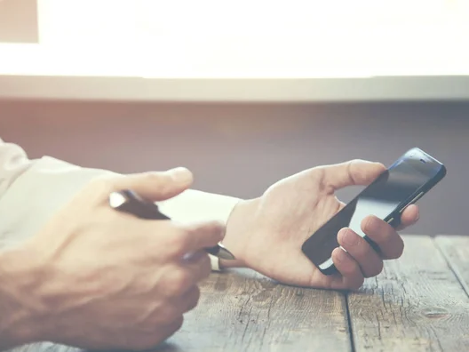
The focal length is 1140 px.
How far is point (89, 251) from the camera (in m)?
0.676
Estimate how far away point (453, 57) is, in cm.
127.7
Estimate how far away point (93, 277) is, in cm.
67.5
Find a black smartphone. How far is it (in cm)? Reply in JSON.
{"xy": [377, 203], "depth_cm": 87.4}
